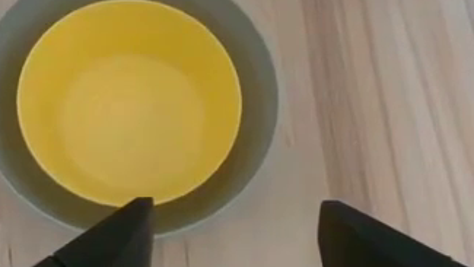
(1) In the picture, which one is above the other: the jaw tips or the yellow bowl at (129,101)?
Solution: the yellow bowl at (129,101)
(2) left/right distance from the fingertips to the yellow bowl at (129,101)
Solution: left 56 millimeters
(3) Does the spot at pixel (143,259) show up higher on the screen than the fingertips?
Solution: no
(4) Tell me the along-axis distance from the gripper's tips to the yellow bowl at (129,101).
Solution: 189 millimeters
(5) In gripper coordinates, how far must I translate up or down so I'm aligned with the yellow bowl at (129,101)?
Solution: down 28 millimeters
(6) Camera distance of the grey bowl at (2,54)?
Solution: 257 millimeters
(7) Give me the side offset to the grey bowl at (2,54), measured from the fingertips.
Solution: left 120 millimeters
